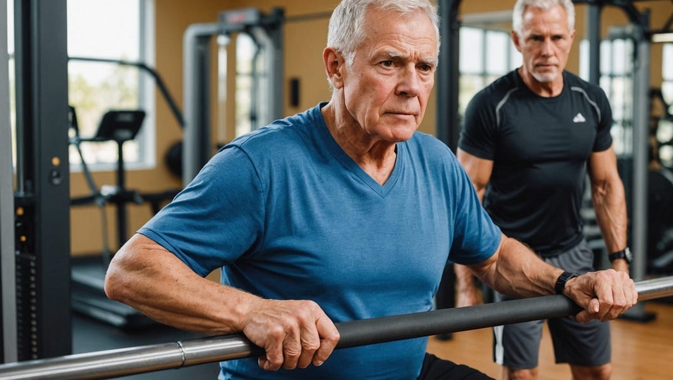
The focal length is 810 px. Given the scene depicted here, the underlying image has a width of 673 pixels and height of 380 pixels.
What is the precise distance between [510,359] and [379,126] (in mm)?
1264

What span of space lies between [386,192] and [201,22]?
21.9 feet

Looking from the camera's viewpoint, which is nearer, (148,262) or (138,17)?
(148,262)

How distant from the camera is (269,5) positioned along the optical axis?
8140mm

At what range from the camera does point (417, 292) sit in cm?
146

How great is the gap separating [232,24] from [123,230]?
5.29 ft

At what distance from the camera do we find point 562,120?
2.33m

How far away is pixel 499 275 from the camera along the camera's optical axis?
1685 mm

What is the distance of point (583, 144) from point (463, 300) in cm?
58

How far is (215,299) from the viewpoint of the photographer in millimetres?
1204

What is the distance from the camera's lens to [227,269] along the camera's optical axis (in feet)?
4.75

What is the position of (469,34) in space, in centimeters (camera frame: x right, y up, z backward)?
(116, 136, -707)

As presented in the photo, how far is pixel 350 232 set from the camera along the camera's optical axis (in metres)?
1.38

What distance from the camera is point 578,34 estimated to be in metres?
6.48

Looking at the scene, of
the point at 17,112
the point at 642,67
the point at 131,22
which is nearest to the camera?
the point at 17,112

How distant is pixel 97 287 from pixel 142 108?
2650mm

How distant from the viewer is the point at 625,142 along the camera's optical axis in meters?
6.16

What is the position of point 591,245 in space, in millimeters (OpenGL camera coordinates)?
(1579, -344, -4980)

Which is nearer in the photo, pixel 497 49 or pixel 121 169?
pixel 121 169

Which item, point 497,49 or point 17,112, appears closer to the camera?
point 17,112

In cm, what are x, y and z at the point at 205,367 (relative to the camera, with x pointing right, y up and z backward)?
(-61, -83, -379)

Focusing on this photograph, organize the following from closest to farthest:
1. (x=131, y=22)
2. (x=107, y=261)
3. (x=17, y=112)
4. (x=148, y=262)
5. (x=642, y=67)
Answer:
(x=148, y=262)
(x=17, y=112)
(x=642, y=67)
(x=107, y=261)
(x=131, y=22)

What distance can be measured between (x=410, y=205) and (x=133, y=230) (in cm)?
602
